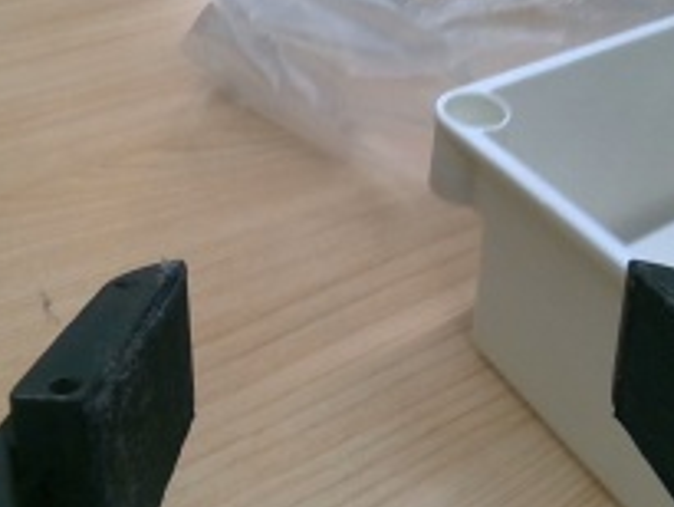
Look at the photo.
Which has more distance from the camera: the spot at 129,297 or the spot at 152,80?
The spot at 152,80.
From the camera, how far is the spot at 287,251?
About 25.9 centimeters.
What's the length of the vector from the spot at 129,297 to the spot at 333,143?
About 21.5 centimeters.
